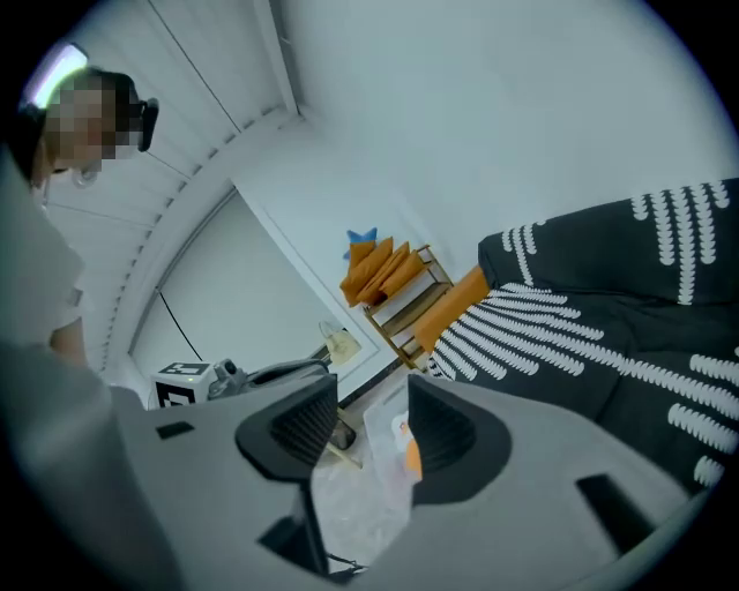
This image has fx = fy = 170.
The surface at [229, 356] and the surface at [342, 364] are 1.33 meters apart.
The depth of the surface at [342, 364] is 1.61 meters.
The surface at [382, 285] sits 1.25 meters from the camera.
